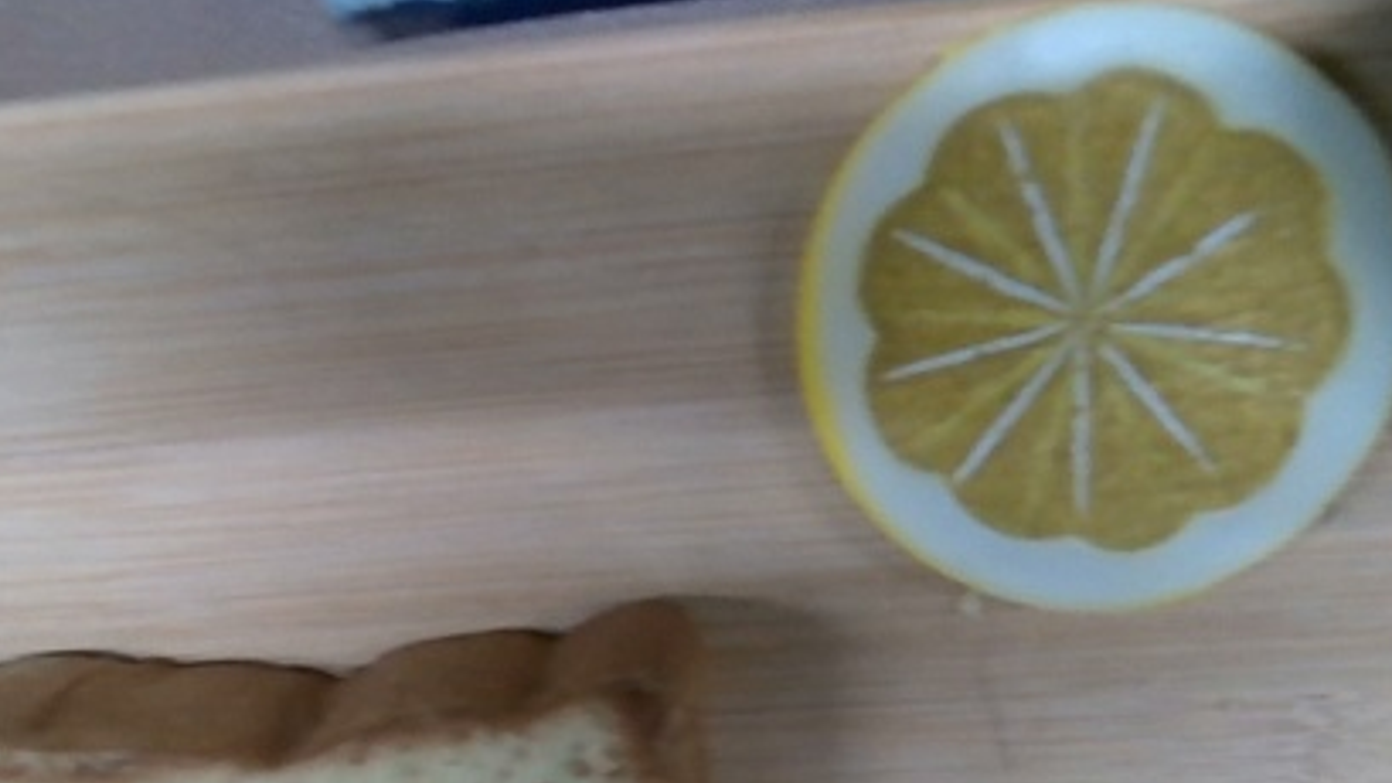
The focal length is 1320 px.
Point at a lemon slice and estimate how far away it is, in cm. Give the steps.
Pixel: (1114, 277)
Edges: (887, 528), (1330, 85)
Apparent size = √((1330 − 887)² + (528 − 85)²) = 626 px
Physical size ≈ 5.7 cm
Distance = focal length × physical size ÷ apparent size = 1320 × 5.7 ÷ 626 = 12.0 cm
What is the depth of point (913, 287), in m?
0.13
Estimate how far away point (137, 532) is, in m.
0.15
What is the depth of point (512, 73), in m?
0.13
